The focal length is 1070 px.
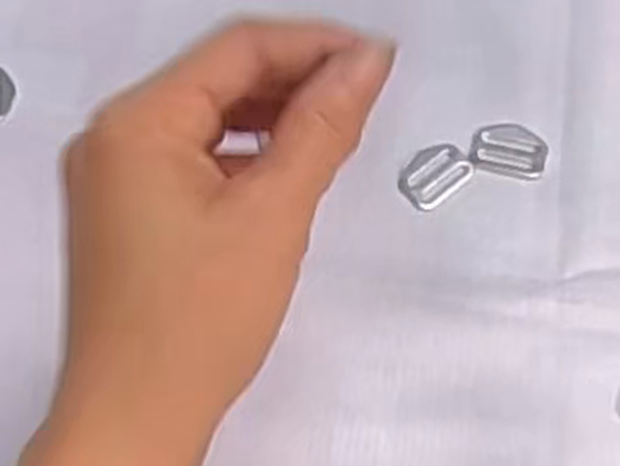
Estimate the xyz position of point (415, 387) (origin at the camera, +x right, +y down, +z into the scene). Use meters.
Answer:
(0.042, 0.061, 0.427)

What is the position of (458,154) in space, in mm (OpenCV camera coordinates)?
(66, -35, 472)

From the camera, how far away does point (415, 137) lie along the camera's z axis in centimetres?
47.6

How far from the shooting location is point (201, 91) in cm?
26.1

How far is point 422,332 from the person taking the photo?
1.437ft

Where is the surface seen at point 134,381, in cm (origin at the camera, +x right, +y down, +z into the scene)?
(-3.9, 3.3, 24.1)

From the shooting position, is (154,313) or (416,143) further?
(416,143)

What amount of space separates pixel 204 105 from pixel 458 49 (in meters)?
0.261

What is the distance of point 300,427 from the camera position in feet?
1.369

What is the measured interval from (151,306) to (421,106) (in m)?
0.266

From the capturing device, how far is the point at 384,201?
464 millimetres

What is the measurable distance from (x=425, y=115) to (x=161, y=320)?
0.264 m

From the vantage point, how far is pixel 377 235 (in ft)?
1.502

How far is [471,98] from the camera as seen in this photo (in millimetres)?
485

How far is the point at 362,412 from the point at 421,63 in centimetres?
17.0

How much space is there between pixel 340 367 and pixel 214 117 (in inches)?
7.39

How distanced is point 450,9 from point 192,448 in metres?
0.319

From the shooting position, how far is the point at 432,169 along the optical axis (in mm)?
469

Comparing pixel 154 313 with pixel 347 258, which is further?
pixel 347 258

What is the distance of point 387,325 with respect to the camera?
1.439 ft
